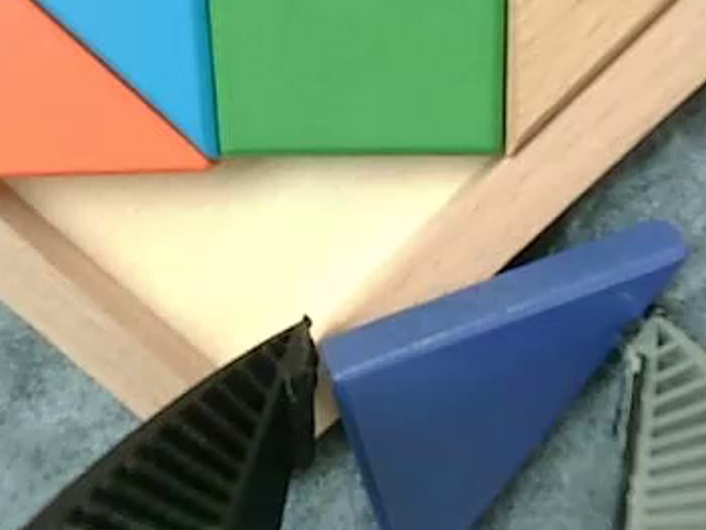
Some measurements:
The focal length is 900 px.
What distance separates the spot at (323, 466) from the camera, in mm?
137
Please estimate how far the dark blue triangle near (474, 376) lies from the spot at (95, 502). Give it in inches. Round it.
2
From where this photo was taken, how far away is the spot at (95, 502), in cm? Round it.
9
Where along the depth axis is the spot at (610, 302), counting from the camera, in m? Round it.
0.11
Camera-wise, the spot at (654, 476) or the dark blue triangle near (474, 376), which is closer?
spot at (654, 476)
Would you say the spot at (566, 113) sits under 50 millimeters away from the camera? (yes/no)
No
